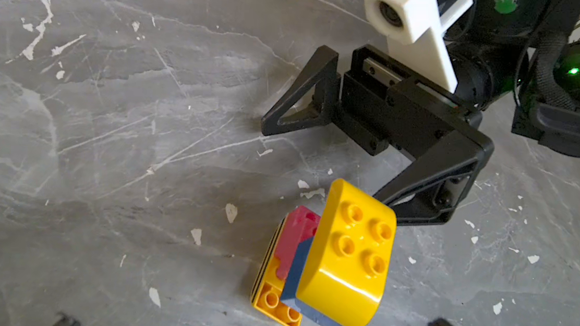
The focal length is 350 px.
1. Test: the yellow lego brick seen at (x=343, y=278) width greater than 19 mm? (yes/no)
yes
